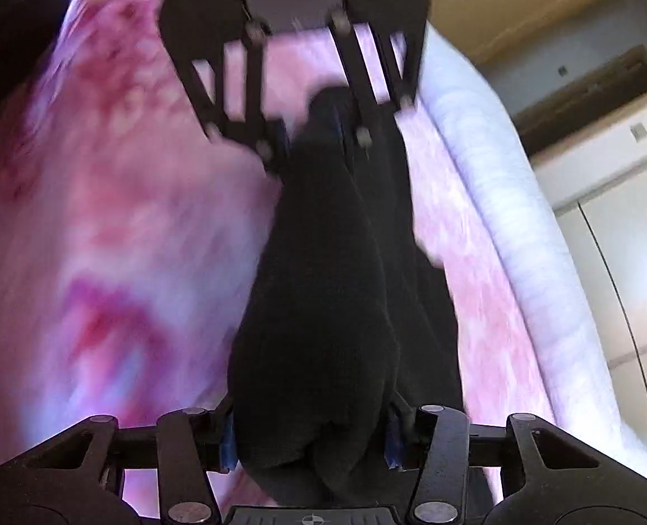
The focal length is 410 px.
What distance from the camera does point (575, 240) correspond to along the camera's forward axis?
1951mm

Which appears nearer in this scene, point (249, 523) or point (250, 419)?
point (249, 523)

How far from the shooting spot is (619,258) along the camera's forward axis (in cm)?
178.2

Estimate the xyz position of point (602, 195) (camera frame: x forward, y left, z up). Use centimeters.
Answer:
(182.5, -146.0, 37.7)

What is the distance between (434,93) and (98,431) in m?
1.03

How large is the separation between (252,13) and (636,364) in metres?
2.34

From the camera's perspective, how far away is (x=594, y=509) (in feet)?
0.16

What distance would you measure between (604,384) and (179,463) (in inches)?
35.30

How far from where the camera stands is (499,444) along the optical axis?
82 mm

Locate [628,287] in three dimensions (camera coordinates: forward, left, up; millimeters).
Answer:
(1749, -1586, -97)

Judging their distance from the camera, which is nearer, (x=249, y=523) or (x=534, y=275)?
(x=249, y=523)

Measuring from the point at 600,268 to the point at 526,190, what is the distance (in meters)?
1.45

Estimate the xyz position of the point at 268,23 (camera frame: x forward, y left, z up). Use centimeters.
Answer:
(19.0, 2.7, 12.4)

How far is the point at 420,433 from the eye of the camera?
0.303 feet

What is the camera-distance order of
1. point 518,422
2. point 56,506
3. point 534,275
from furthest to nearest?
point 534,275 > point 518,422 > point 56,506

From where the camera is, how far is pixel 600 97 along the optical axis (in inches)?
93.34

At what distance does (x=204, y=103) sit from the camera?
0.712 ft

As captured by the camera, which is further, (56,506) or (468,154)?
(468,154)

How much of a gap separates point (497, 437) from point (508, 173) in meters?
0.88

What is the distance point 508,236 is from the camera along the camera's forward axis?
2.657ft

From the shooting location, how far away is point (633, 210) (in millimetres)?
1720

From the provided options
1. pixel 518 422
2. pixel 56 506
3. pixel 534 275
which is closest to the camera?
pixel 56 506

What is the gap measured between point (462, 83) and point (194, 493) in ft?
3.47
